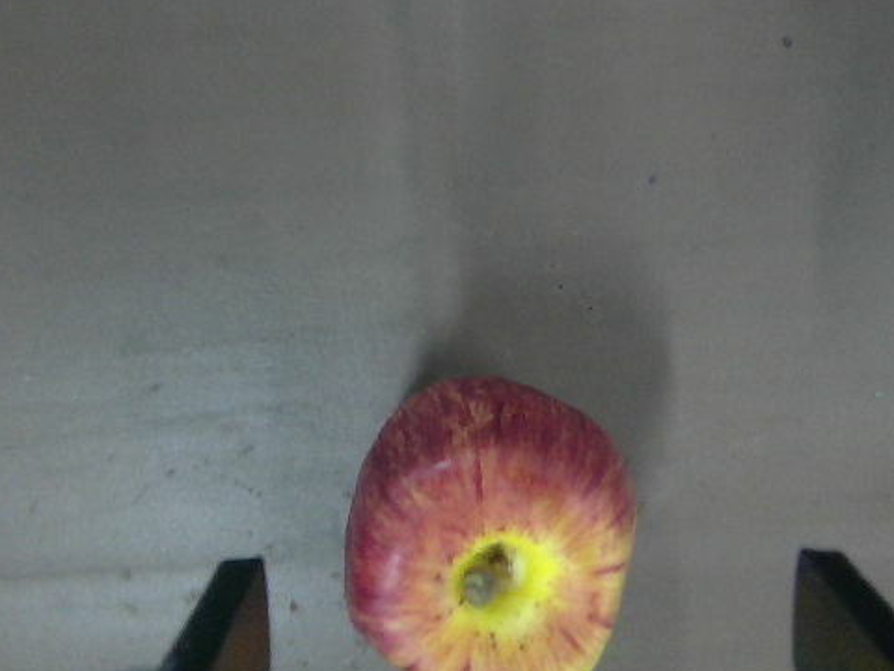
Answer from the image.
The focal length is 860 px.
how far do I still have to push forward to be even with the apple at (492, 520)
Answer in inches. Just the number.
0.5
